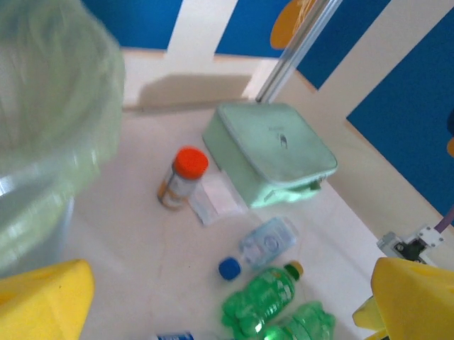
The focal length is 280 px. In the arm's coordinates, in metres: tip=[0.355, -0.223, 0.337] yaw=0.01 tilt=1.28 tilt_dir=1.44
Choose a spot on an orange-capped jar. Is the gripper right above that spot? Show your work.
Orange-capped jar: pixel (184, 176)
Spot straight below the gripper: below the image
Offset right in the image ~ 0.026 m
Offset up in the image ~ 0.247 m
Image right, in the arm's axes = (cos(yaw), sin(yaw)) = (cos(0.01), sin(0.01)) = (1.000, 0.010)
Image up, in the arm's axes = (-sin(yaw), cos(yaw)) = (-0.010, 1.000)
Move = offset right * image right + offset up * image up = 0.026 * (1.000, 0.010) + 0.247 * (-0.010, 1.000) = (0.024, 0.247) m
Goal = tip + move = (0.355, -0.223) + (0.024, 0.247) = (0.379, 0.024) m
Length of the move = sqrt(0.024**2 + 0.247**2) = 0.248 m
Lined up (within 0.02 m)? 0.248 >= 0.02, so no
